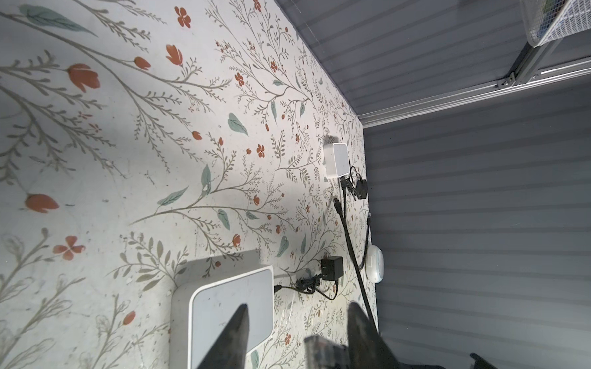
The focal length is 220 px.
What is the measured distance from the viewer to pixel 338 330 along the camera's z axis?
0.450 m

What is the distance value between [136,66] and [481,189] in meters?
0.856

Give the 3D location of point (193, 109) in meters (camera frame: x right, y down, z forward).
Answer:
(-0.094, -0.064, 0.207)

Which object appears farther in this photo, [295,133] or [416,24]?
[416,24]

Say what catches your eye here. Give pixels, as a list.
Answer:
- plug (319, 354)

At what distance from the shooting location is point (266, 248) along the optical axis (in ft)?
0.905

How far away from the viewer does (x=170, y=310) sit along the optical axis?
17.0 centimetres

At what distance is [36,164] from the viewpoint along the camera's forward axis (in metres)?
0.119

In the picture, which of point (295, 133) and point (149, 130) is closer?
point (149, 130)

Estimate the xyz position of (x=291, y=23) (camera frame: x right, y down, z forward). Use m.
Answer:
(-0.007, -0.268, 0.403)

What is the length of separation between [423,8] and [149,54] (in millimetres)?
484

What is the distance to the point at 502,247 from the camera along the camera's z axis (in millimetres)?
633

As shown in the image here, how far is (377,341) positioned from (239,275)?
15.8cm

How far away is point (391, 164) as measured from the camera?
2.662 feet

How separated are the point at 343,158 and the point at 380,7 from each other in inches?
10.84

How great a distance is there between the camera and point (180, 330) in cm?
16.2

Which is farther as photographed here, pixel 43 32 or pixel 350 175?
pixel 350 175

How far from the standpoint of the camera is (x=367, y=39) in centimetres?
49.8
